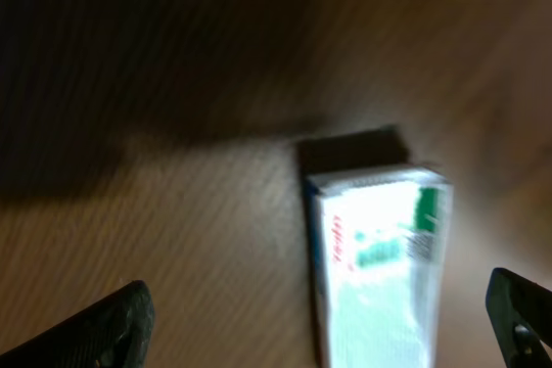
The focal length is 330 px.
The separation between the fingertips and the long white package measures 5.6 cm.
